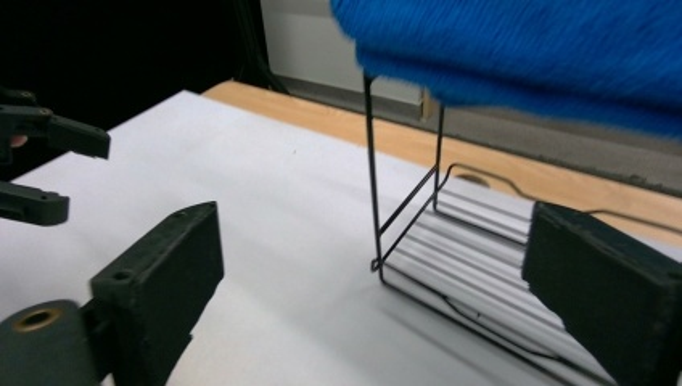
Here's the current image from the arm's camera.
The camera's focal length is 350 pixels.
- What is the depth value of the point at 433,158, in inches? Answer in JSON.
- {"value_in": 18.3}
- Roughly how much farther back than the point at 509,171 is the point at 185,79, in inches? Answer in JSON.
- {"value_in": 41.4}
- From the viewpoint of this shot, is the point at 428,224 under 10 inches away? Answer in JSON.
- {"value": false}
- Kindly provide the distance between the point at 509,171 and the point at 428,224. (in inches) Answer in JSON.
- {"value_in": 5.8}
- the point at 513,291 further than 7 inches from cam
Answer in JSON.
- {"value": true}
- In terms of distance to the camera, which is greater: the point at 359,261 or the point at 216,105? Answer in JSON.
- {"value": "point at 216,105"}
